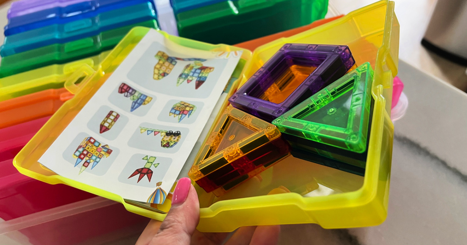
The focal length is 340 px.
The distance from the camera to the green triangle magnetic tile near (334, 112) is 8 inches.
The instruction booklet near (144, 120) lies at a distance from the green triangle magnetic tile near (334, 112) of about 6 inches.
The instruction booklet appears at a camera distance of 11 inches.
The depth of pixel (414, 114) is 12 inches.
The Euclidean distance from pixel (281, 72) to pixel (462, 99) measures 6 inches.
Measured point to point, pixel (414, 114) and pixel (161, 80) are 9 inches apart.
